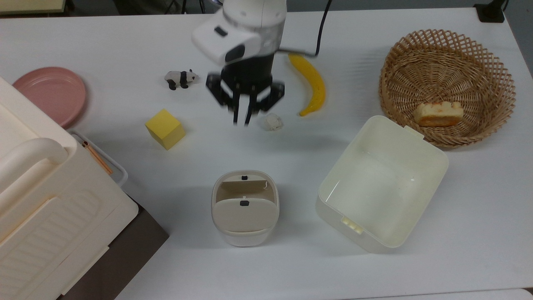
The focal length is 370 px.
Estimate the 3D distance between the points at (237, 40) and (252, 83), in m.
0.122
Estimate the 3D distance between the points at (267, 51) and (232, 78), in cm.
9.4
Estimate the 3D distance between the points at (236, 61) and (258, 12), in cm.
8.9
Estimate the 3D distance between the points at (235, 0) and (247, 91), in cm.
17.1
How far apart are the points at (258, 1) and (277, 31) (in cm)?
5.7
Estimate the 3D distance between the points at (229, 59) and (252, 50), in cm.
3.6
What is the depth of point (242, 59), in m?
0.531
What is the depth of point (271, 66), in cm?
56.7
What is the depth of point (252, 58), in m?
0.529
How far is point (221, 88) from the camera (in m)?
0.626
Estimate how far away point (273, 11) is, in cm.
47.4
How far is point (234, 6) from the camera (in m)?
0.473
